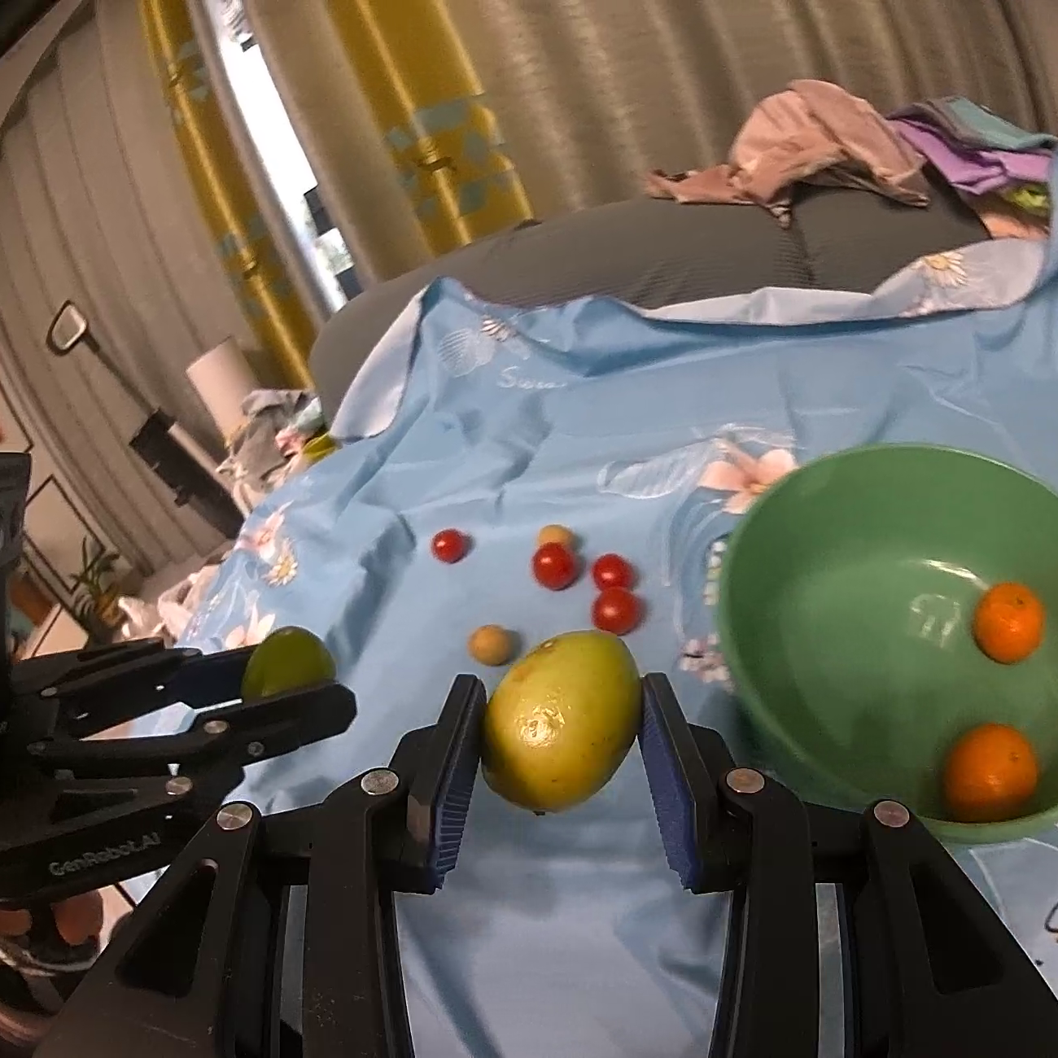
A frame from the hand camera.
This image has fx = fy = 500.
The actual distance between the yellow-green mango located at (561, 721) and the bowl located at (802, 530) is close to 20 centimetres.
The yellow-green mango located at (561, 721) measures 3 centimetres across.
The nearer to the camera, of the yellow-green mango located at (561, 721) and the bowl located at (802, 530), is the yellow-green mango.
